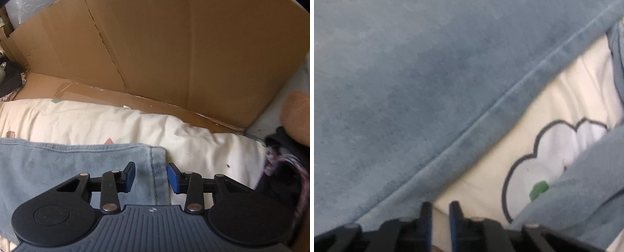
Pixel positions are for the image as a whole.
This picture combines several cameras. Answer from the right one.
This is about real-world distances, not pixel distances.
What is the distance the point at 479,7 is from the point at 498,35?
0.03 metres

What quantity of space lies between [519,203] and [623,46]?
10.72 inches

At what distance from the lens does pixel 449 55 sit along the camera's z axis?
0.668 ft

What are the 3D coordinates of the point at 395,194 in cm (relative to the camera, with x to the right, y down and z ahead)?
(-5.1, 4.8, 16.6)

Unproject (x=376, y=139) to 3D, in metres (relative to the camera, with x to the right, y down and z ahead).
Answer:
(-0.067, 0.009, 0.171)

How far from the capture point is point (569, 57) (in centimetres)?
24.3

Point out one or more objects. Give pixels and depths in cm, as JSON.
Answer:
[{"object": "cream bed sheet", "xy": [569, 100], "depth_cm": 23.0}]

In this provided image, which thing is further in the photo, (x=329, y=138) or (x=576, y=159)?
(x=576, y=159)

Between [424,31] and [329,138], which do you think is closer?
[329,138]

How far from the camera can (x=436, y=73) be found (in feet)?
0.65

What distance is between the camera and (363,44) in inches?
7.21

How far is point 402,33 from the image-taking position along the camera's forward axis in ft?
0.64

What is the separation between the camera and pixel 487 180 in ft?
0.63

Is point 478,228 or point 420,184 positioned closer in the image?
point 478,228

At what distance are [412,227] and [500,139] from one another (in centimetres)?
11.8

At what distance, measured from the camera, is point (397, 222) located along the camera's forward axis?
9.5 centimetres

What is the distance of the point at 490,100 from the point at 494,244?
14.2cm

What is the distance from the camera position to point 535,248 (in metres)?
0.08
